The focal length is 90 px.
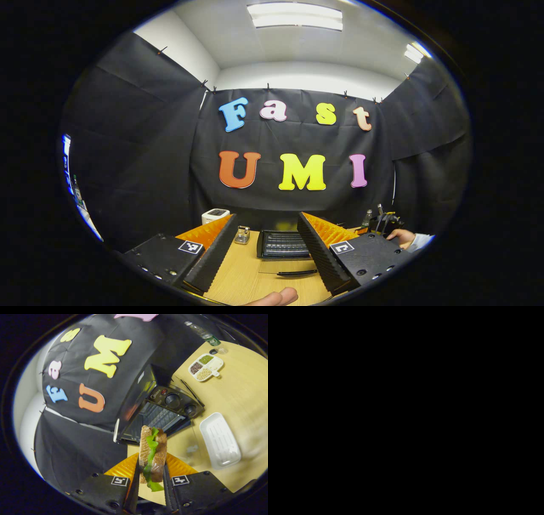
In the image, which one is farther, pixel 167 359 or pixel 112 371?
pixel 112 371

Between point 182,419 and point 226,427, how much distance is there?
15.9 centimetres

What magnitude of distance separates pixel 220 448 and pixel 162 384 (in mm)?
236

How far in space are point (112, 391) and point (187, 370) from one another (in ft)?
1.896

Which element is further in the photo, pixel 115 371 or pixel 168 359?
pixel 115 371

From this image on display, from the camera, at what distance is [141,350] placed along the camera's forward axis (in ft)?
1.506

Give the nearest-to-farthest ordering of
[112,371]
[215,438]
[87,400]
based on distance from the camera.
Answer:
[215,438] < [112,371] < [87,400]

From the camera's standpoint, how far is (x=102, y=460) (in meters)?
1.066

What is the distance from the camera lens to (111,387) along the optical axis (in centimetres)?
70.6

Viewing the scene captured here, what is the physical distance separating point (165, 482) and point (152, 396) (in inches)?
7.45

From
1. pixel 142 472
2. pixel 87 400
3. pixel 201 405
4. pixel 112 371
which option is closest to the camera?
pixel 142 472

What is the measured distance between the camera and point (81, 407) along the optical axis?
0.903 meters

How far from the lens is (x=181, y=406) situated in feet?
0.741

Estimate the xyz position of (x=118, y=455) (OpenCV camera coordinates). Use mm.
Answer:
(-220, 579, 1049)

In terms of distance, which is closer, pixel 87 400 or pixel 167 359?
pixel 167 359

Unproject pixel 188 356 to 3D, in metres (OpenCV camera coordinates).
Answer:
(0.337, -0.447, 0.418)

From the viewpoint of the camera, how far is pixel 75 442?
95.0 centimetres

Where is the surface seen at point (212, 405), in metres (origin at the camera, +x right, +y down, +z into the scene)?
(0.242, -0.033, 0.209)

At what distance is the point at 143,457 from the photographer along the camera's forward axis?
10.3 centimetres

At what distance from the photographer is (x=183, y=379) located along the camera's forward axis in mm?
388

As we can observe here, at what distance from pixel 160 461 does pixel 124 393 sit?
0.696 metres

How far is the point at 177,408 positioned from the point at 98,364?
0.652 m

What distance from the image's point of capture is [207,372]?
23.3 centimetres
